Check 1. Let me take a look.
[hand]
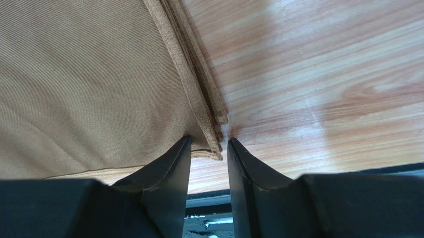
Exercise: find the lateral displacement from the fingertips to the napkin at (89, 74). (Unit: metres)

left: 0.072

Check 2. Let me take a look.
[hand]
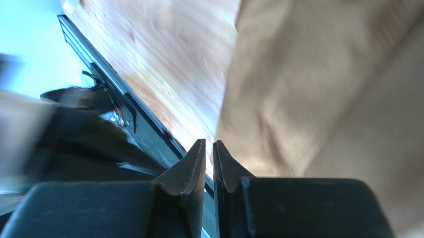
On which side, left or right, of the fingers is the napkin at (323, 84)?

right

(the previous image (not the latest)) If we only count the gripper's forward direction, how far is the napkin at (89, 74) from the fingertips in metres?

0.020

